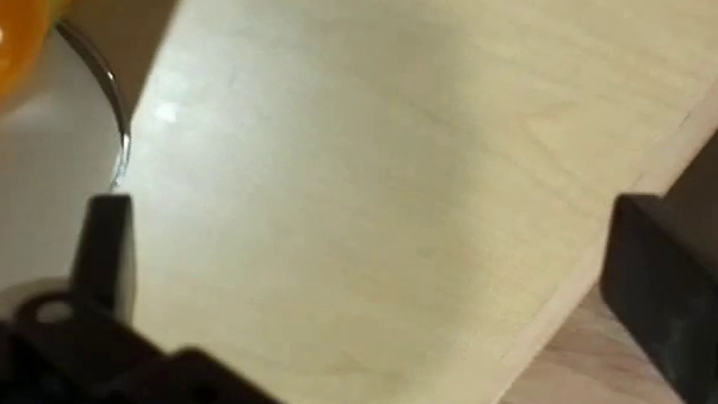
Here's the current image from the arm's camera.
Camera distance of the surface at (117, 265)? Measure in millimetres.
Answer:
roughly 128 millimetres
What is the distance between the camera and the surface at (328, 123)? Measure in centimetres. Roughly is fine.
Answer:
roughly 44 centimetres
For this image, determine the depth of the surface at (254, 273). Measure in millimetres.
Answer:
roughly 485 millimetres
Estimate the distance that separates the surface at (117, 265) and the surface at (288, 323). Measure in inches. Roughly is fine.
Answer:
roughly 15 inches
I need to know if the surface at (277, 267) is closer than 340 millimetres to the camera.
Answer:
no
